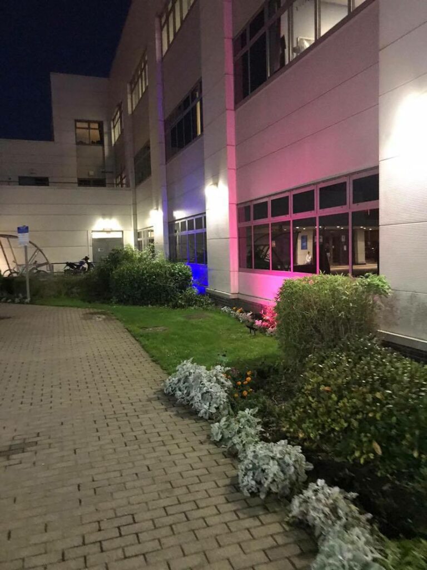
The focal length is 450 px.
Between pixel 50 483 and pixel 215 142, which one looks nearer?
pixel 50 483

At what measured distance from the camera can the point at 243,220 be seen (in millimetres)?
12359

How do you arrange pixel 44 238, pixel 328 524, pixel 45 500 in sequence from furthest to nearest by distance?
1. pixel 44 238
2. pixel 45 500
3. pixel 328 524

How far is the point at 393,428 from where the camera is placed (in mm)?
3316

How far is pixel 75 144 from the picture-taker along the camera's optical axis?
34.3 m

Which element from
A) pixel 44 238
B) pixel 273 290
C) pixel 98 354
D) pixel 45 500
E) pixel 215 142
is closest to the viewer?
pixel 45 500

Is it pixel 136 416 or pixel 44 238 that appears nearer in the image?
pixel 136 416

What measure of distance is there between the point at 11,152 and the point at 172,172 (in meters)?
19.2

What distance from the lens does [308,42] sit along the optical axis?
8.92 metres

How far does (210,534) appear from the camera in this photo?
3.07 m

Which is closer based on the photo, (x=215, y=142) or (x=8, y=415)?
(x=8, y=415)

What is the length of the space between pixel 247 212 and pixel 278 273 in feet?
7.90

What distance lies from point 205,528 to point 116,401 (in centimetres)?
289

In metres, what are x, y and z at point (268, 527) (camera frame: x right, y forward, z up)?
(0.39, 3.14, -1.69)

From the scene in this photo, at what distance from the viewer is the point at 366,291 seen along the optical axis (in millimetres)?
6484

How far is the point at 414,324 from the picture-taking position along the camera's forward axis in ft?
21.0

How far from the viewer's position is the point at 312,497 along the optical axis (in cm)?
309

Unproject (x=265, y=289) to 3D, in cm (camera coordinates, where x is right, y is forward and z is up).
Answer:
(128, 1109, -12)

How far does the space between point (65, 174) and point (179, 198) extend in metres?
19.4

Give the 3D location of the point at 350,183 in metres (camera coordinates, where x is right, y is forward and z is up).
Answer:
(2.41, 7.91, 1.78)

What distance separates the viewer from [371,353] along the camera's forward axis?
15.4ft

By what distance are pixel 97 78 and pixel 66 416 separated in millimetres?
34114

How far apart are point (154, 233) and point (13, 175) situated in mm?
16794
